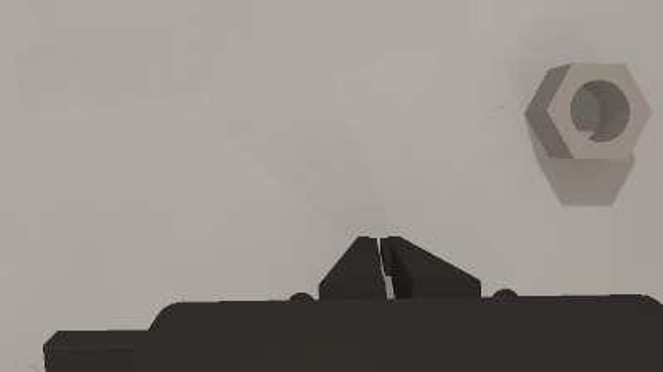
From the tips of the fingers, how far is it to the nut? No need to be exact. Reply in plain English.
It's 8 cm.
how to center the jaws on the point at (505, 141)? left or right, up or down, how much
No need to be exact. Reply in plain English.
Move 4 cm right and 3 cm up.
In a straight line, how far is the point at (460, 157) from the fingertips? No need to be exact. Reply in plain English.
3 cm from the fingertips.
